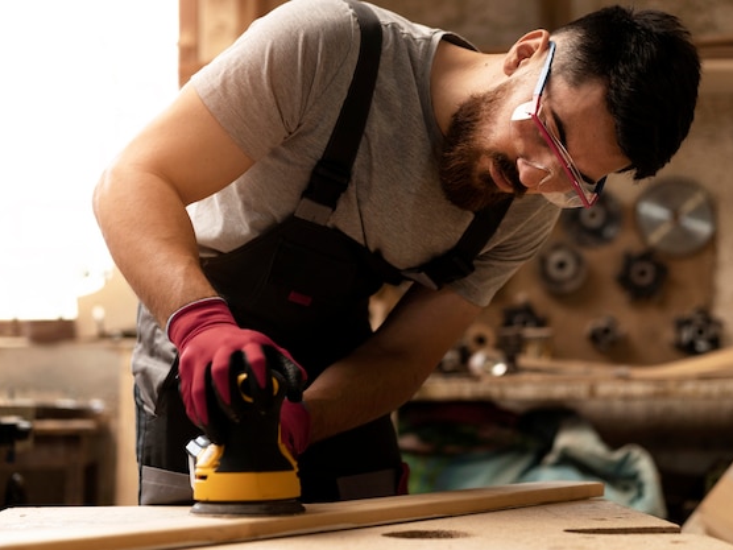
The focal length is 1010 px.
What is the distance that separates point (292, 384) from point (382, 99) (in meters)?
0.61

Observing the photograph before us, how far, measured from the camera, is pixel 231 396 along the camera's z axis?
48.3 inches

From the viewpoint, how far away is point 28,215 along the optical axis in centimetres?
427

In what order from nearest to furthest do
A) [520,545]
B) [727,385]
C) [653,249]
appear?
1. [520,545]
2. [727,385]
3. [653,249]

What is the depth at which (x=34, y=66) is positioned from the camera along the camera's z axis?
4.29 m

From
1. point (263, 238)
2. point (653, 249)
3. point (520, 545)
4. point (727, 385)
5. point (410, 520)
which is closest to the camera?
point (520, 545)

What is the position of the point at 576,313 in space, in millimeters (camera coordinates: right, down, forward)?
(860, 156, 4111)

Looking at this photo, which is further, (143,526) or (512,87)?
(512,87)

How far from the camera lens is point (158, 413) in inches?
68.1

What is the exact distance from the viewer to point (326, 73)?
1.60m

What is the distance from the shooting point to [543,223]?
2.00 m

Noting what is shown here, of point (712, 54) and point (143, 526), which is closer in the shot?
point (143, 526)

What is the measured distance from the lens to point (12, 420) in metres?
2.45

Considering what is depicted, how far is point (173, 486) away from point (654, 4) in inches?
128

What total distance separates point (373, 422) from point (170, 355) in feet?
1.41

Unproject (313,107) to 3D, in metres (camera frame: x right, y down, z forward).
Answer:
(-0.09, -0.27, 1.62)

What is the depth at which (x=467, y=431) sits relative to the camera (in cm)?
354

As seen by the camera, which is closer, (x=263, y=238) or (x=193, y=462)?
(x=193, y=462)

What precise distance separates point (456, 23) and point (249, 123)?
115 inches

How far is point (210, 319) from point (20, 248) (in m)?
3.19

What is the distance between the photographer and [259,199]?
171 centimetres

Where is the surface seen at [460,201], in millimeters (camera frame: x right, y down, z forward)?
(165, -129, 1758)

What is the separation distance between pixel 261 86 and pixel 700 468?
10.2ft
